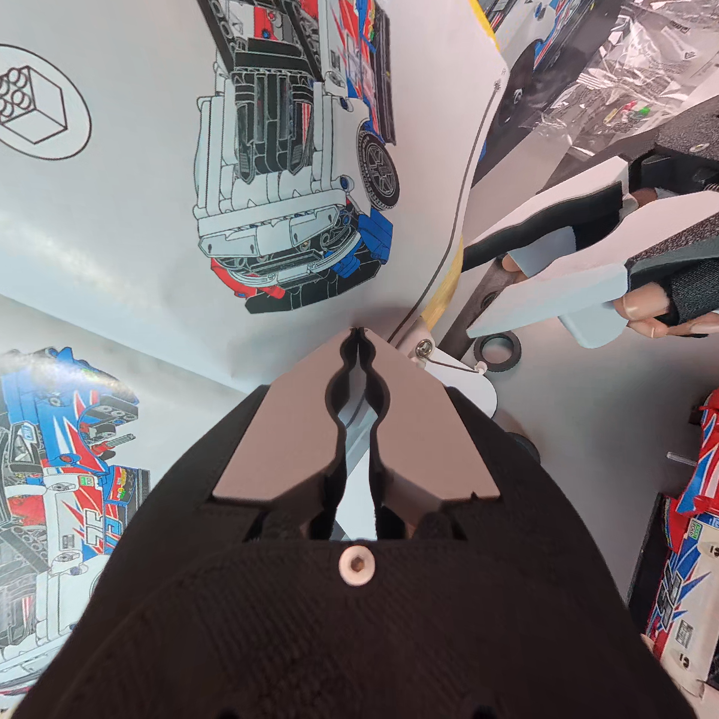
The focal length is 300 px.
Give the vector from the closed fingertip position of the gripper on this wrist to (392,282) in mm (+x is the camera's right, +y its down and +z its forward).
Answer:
(17, -24, 1)

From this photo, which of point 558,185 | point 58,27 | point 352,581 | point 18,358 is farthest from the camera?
point 558,185

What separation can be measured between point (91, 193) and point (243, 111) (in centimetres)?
5.9

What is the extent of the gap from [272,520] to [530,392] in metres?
0.284

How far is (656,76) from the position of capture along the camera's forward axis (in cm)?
25.8

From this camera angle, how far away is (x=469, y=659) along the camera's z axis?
0.041 metres

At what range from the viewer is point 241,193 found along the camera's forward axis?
117 mm

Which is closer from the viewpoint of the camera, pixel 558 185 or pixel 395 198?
pixel 395 198

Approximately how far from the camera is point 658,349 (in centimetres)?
24.3

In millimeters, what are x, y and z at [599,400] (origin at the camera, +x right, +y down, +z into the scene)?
(203, 35, 255)

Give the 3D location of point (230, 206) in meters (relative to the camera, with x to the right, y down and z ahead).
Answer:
(-0.050, -0.059, 0.117)

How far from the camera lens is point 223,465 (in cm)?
7.1

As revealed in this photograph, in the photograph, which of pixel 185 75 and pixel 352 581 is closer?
pixel 352 581

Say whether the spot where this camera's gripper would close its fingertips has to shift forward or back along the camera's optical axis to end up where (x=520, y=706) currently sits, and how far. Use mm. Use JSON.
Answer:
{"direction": "back", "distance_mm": 115}

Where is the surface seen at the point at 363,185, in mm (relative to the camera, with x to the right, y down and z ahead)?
(2, -77, 133)

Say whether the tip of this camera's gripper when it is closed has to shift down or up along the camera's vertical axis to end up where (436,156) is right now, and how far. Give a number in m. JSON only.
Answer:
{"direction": "up", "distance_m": 0.087}

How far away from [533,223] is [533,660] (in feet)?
0.622

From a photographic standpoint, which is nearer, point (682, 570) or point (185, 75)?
point (185, 75)

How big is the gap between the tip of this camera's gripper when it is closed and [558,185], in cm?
14.2

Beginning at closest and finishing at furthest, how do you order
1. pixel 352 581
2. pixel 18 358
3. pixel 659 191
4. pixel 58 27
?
pixel 352 581 → pixel 58 27 → pixel 18 358 → pixel 659 191

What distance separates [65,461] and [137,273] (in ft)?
0.271

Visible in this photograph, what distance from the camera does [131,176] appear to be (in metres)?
0.101

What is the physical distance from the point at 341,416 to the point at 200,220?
0.346 feet

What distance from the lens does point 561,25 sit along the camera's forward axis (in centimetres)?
26.7

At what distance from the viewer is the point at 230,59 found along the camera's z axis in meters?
0.106

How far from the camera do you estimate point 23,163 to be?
0.087m

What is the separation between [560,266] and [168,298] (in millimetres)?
163
